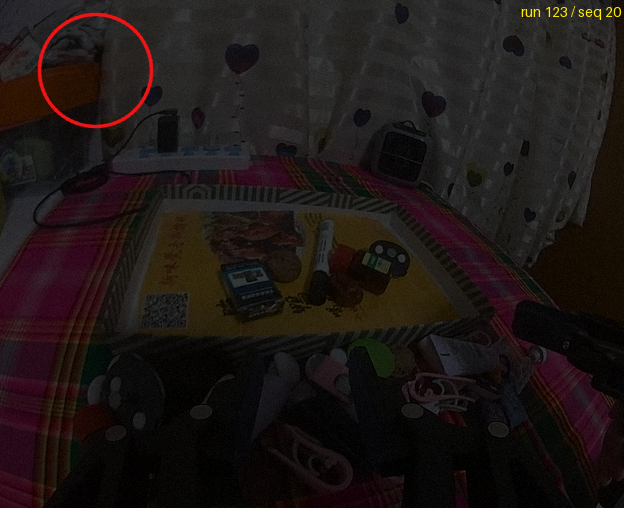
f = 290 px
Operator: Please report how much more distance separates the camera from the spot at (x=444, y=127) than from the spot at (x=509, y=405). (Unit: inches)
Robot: 17.1 inches
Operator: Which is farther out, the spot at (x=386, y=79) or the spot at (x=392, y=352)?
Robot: the spot at (x=386, y=79)
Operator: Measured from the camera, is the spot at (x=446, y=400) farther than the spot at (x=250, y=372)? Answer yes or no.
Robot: yes
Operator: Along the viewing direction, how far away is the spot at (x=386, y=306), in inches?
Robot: 10.3 inches
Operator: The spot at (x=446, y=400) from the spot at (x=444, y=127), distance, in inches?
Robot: 25.4 inches
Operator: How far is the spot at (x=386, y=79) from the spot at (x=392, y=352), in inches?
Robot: 22.6 inches
